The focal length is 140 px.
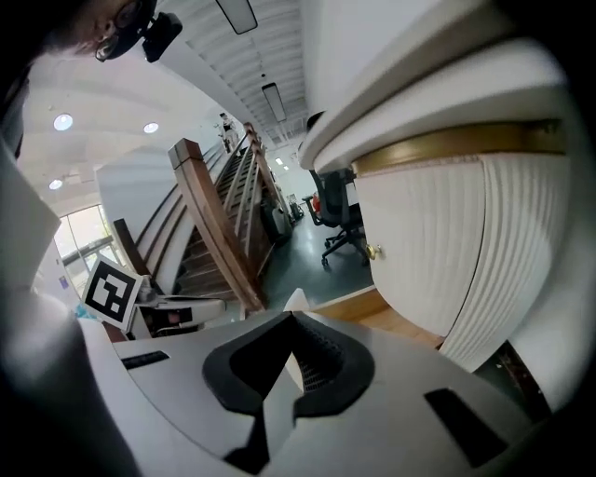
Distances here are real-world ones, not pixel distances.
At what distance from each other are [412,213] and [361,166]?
0.089 m

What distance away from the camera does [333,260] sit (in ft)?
4.276

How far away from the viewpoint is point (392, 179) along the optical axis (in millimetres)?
127

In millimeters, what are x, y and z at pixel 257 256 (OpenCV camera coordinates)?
(-432, 163, 1497)

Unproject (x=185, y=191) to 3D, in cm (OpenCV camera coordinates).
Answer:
(-67.3, -30.5, 69.5)

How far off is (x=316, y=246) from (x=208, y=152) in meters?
3.670

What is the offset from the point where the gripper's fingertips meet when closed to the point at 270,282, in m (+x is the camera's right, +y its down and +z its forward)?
(-0.248, 0.340, 1.201)

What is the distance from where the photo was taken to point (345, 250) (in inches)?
55.04

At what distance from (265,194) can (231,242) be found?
192.2 cm

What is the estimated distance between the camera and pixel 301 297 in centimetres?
35.7

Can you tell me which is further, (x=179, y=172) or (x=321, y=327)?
(x=179, y=172)

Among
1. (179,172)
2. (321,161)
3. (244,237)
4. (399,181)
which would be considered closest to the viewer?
(399,181)

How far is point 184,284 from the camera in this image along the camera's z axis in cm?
150.1

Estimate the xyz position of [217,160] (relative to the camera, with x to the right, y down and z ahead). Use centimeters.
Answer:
(-221.4, -225.4, 329.5)

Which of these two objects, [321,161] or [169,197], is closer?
[321,161]

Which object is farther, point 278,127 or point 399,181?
point 278,127

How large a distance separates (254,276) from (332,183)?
0.899 meters

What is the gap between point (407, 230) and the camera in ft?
0.446

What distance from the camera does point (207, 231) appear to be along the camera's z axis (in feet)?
2.574

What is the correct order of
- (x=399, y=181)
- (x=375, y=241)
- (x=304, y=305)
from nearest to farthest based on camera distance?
(x=399, y=181)
(x=375, y=241)
(x=304, y=305)

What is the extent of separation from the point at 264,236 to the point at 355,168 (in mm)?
1736

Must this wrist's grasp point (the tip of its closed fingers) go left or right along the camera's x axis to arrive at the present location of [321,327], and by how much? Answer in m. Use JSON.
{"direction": "right", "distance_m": 0.023}

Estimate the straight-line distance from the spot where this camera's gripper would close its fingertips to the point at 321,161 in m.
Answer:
0.159

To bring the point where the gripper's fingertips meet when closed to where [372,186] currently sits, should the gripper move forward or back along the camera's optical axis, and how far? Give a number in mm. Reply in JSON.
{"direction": "forward", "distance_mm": 61}

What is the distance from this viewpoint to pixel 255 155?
230.3 cm

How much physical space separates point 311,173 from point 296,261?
922mm

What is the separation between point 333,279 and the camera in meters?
1.055
